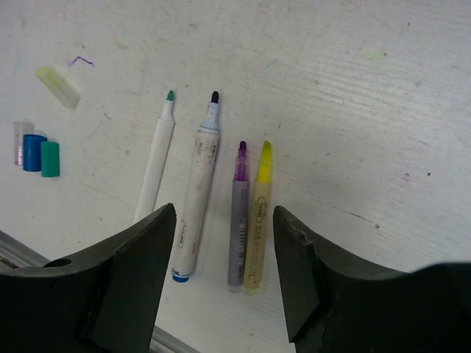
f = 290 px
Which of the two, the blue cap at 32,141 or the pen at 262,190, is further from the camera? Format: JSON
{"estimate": "blue cap"}
